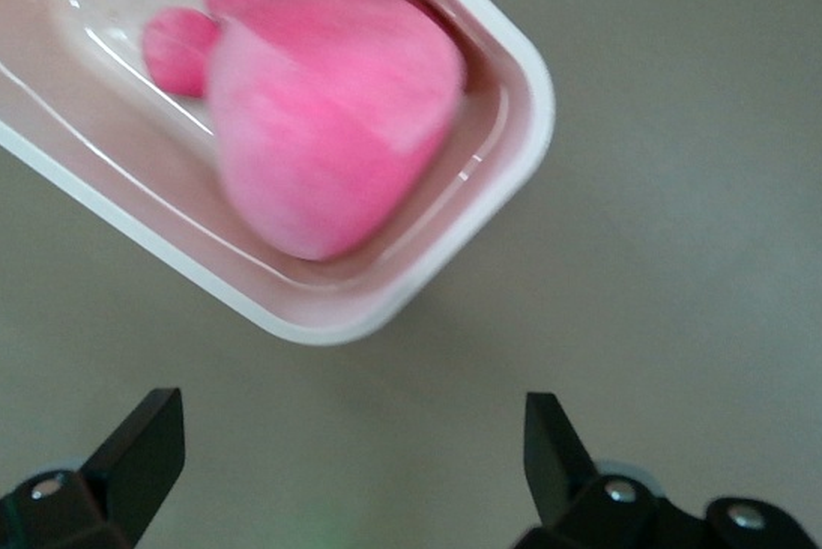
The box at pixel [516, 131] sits 0.23 metres from the gripper's fingertips.
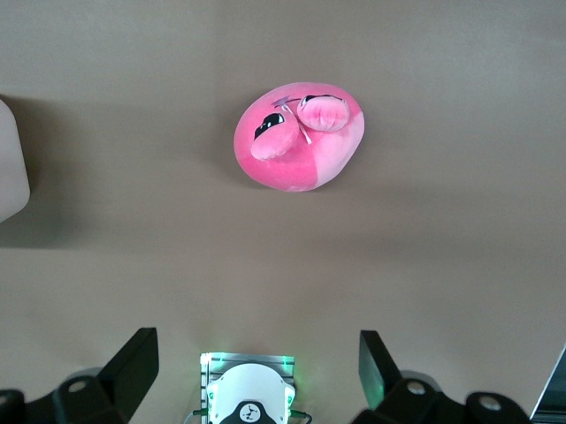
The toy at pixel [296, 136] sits 0.25 metres from the gripper's fingertips.
